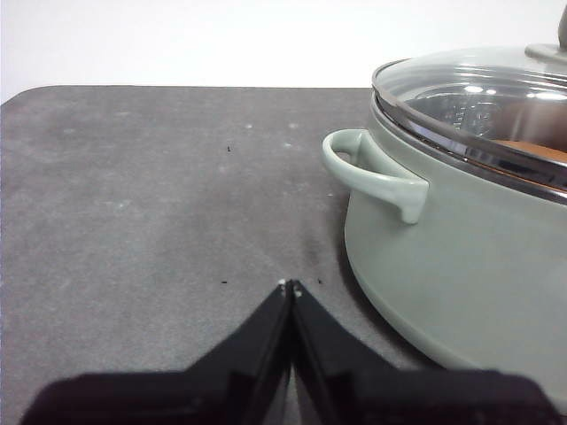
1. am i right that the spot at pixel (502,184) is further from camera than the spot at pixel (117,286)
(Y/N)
N.
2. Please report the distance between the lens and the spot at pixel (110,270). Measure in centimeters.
31.1 centimetres.
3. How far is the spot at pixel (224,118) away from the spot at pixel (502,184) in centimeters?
48.3 centimetres.
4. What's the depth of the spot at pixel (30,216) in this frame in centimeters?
36.6 centimetres.
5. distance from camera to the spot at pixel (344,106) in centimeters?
65.1 centimetres.
